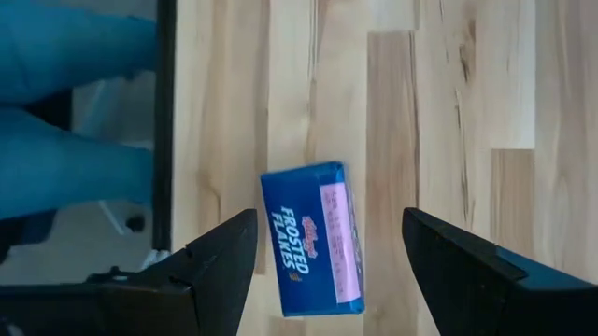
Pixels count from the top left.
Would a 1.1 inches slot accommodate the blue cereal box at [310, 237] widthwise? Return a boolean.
False
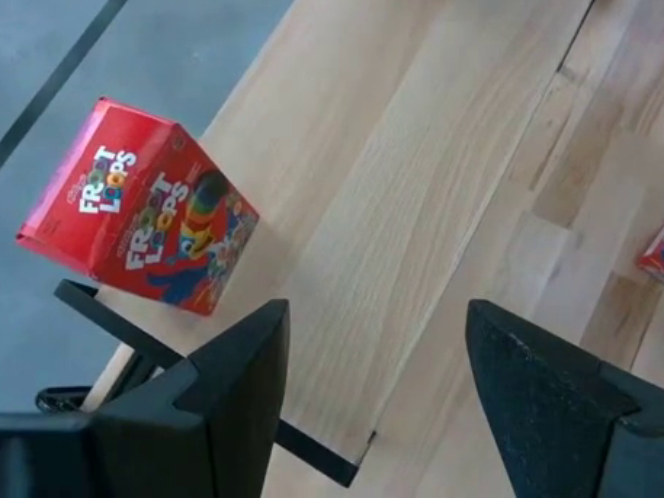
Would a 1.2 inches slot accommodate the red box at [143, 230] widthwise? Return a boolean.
False
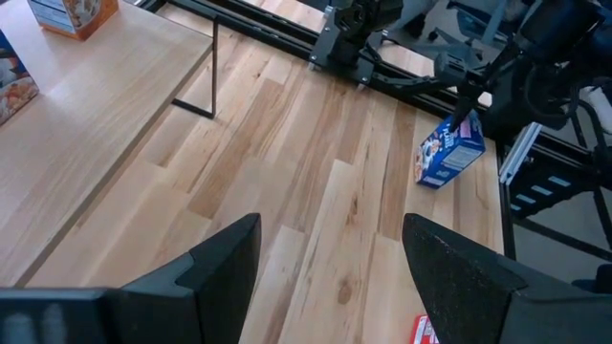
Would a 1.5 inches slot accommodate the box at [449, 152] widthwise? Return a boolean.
False
